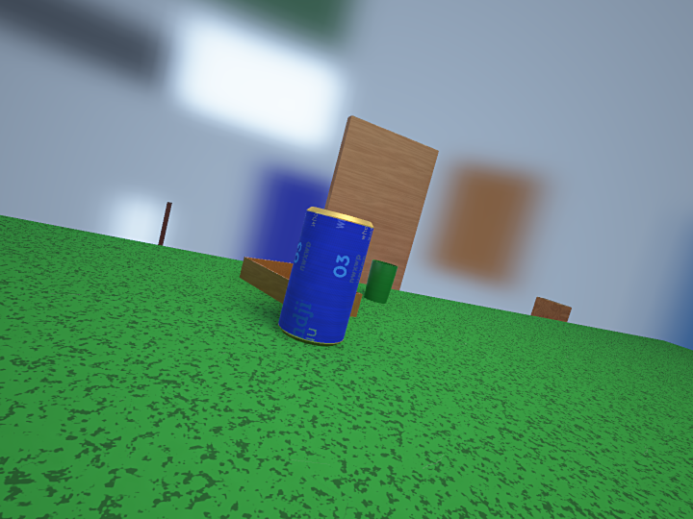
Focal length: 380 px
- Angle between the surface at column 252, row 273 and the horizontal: 90 deg
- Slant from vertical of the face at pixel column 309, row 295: 0 deg
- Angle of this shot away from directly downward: 84 deg
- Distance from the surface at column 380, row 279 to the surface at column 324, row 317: 11.5 inches
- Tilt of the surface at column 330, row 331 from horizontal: 90 deg
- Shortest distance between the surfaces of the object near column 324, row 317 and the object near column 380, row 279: 9.1 inches
